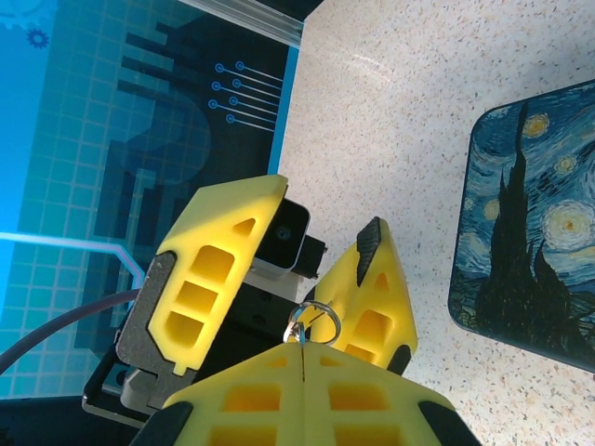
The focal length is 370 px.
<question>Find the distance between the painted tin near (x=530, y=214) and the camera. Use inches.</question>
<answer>7.1 inches.</answer>
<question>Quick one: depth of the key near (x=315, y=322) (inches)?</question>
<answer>It's 5.4 inches away.</answer>
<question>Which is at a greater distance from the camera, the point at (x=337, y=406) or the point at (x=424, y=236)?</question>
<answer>It's the point at (x=424, y=236).</answer>
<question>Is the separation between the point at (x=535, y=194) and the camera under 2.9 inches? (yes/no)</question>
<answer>no</answer>
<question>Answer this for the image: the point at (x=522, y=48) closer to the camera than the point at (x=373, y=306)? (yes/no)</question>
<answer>no</answer>
